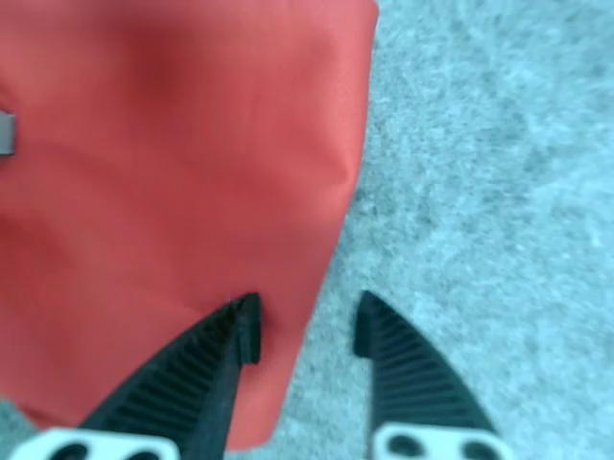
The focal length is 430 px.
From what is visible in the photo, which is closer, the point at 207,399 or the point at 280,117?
the point at 207,399

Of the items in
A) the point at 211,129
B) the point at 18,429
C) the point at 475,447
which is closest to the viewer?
the point at 475,447

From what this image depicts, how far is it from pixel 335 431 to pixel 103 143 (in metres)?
0.125

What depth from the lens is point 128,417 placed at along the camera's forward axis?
0.081 metres

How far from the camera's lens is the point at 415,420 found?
8.0 cm

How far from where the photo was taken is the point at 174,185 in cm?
13.6

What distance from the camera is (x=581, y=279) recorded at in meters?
0.141

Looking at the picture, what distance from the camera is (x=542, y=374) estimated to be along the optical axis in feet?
0.478

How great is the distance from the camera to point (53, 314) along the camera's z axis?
5.62 inches

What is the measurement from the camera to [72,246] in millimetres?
141

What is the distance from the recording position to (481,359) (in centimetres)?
14.8

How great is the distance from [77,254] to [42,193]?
23mm

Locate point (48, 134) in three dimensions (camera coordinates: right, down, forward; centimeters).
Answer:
(-8.4, -3.0, 14.6)

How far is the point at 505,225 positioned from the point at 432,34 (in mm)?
67

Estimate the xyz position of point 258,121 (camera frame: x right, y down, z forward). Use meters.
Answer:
(-0.014, -0.034, 0.140)

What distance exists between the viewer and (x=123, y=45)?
0.472 ft

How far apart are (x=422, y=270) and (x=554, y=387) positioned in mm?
59

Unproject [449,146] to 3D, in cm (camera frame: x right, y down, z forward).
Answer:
(4.8, -2.6, 14.2)

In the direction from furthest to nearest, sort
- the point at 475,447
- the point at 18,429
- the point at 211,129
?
the point at 18,429 > the point at 211,129 > the point at 475,447

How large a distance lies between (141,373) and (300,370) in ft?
0.241

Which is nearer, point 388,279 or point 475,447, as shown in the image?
point 475,447
